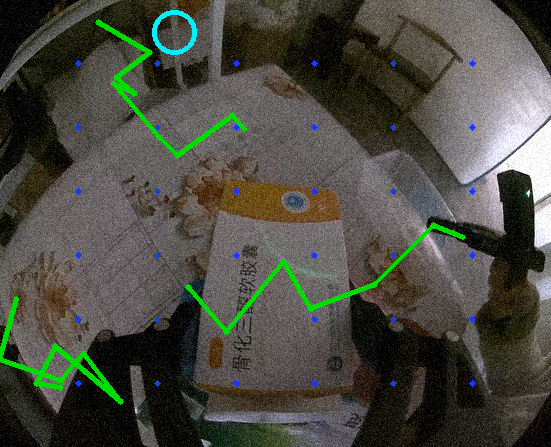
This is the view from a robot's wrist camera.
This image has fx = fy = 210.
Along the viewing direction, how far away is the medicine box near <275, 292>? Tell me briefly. It's roughly 3.5 inches from the lens.
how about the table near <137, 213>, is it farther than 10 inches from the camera no
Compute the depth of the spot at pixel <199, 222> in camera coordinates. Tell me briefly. Depth: 8.3 inches.
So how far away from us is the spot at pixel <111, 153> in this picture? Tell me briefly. Depth: 8.5 inches.
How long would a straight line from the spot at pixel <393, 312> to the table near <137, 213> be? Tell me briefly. That's roughly 12.5 inches.
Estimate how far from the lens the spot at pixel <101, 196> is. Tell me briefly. The depth is 7.7 inches.
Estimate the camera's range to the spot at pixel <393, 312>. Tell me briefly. I'd say 8.4 inches.
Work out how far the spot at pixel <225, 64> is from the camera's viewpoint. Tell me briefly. Roughly 38.5 inches.
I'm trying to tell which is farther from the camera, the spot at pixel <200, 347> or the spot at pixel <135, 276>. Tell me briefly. The spot at pixel <135, 276> is further away.
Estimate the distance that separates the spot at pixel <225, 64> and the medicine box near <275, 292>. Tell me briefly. Around 56.1 inches, point to point.
